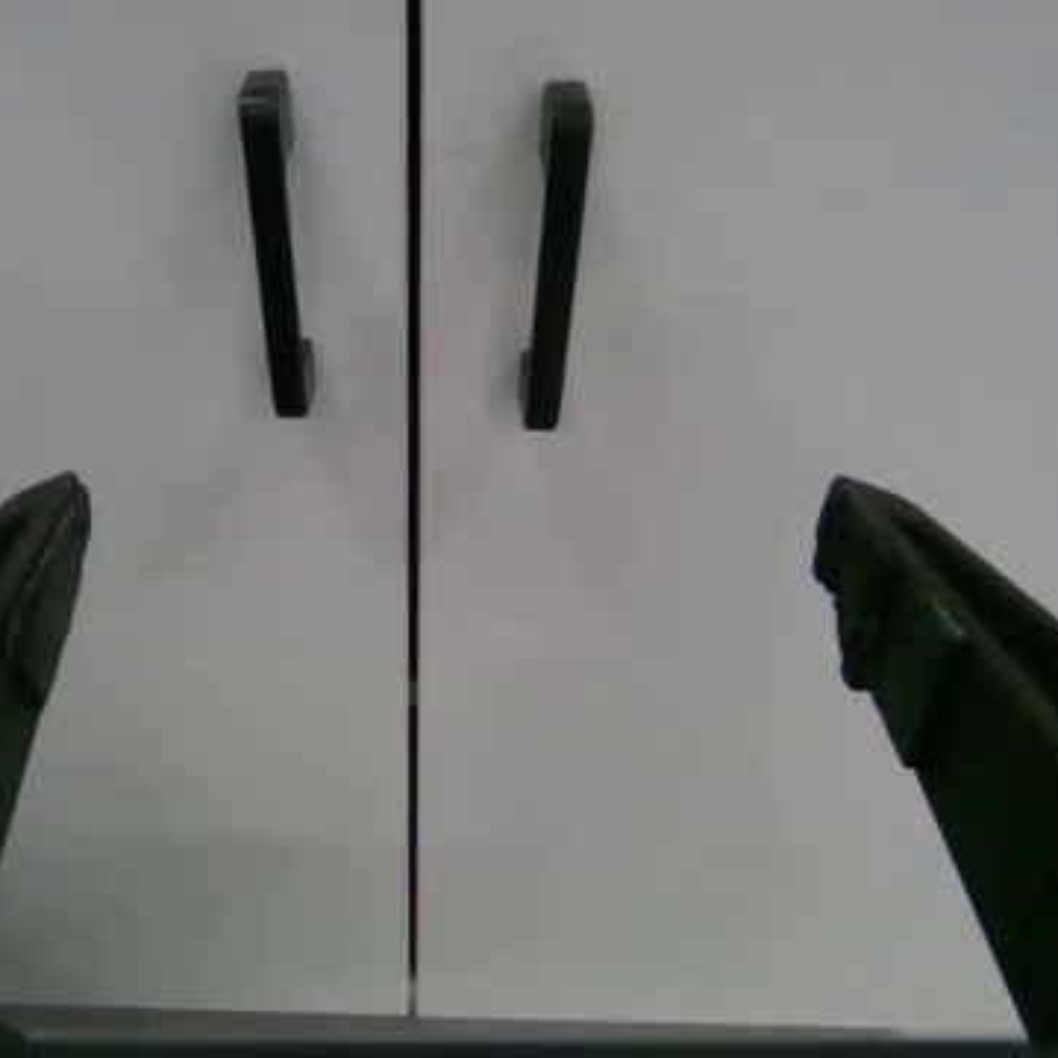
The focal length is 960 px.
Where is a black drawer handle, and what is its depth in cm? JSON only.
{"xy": [268, 86], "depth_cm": 25.2}
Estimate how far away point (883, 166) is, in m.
0.273
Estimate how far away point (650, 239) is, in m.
0.289
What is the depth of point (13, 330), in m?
0.314
